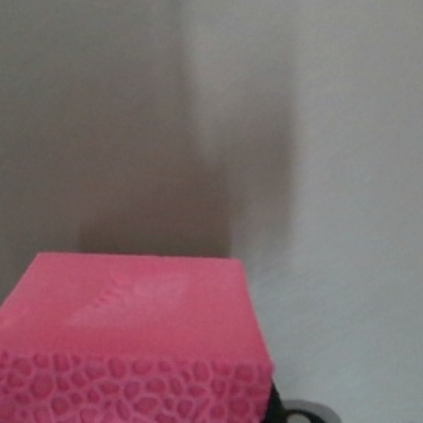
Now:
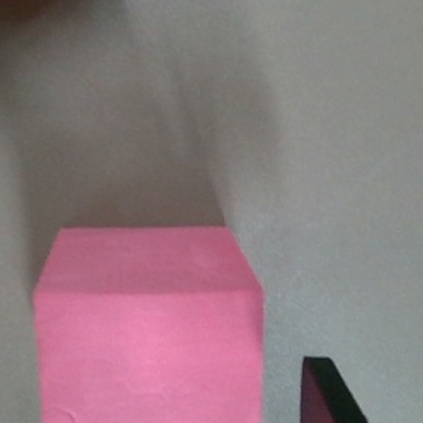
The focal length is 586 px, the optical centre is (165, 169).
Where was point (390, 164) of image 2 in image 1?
out of view
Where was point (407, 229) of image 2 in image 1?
out of view
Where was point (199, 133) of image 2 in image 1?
out of view
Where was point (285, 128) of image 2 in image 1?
out of view
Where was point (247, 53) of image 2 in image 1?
out of view
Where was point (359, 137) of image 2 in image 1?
out of view
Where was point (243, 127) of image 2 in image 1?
out of view
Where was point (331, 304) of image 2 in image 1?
out of view
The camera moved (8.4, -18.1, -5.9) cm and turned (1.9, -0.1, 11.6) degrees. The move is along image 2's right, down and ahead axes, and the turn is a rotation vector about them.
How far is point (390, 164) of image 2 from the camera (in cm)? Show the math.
Match in image 1: out of view, so can't triangulate
Depth by eye ≈ 20.7 cm
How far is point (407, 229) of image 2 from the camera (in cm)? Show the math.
Match in image 1: out of view, so can't triangulate
Depth by eye ≈ 21.2 cm
